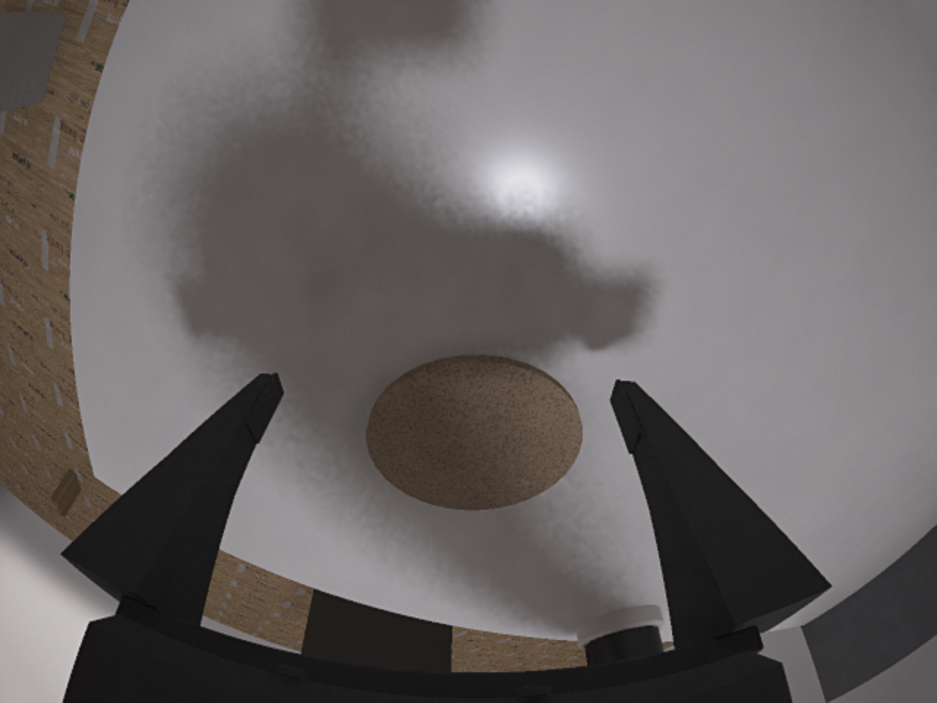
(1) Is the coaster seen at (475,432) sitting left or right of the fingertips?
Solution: right
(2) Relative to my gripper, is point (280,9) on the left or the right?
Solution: left
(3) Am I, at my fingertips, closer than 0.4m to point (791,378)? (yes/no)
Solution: yes
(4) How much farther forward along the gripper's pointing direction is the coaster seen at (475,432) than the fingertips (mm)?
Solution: ~17mm
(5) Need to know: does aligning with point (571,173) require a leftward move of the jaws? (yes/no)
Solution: no
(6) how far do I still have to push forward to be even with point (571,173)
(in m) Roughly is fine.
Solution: ~0.02m
